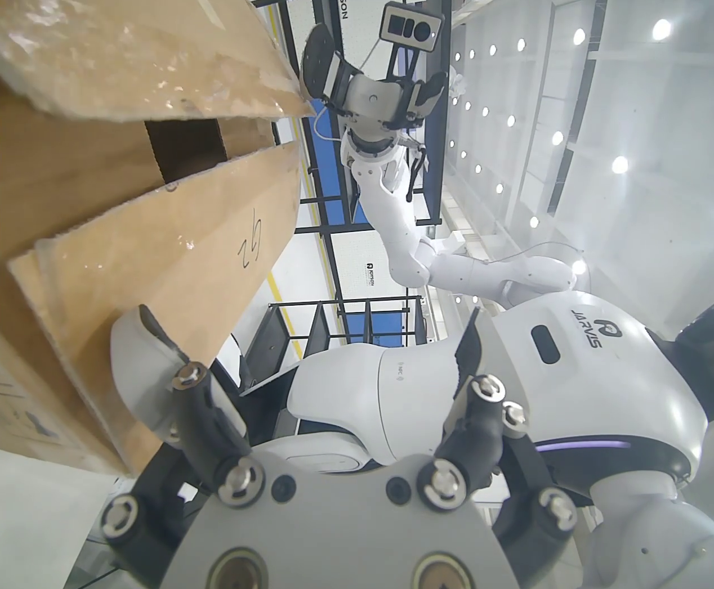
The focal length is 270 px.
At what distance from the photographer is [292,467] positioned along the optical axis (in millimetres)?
60

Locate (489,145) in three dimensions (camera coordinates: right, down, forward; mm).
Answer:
(2568, -2894, 5292)

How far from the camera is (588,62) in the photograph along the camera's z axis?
363.5 cm

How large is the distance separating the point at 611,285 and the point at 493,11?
16.289 feet

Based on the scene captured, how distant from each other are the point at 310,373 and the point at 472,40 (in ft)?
21.849

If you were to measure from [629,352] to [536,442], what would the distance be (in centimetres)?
16.5

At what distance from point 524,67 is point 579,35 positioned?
89.0 cm

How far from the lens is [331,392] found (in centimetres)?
51.0

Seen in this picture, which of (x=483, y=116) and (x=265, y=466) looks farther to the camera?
(x=483, y=116)

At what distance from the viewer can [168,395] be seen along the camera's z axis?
74mm

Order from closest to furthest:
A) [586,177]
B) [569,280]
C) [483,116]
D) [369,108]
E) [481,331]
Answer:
[481,331] < [369,108] < [569,280] < [586,177] < [483,116]

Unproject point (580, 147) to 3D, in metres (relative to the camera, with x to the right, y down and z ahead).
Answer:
(3.427, -2.251, 4.089)

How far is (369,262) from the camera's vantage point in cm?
360.2

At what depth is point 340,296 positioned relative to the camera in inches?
152.39

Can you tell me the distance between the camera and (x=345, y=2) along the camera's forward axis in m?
2.161

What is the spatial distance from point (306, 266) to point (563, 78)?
486.9 centimetres

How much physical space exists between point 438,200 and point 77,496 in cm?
111.9

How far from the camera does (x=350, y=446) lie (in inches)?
19.17

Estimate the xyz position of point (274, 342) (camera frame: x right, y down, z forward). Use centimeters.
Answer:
(-58.4, 34.1, 187.4)

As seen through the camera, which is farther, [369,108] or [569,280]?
[569,280]

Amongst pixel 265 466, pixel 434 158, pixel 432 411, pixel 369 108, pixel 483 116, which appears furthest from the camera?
pixel 483 116

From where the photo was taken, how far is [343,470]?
0.509 meters

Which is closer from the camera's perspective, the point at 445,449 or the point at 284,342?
the point at 445,449
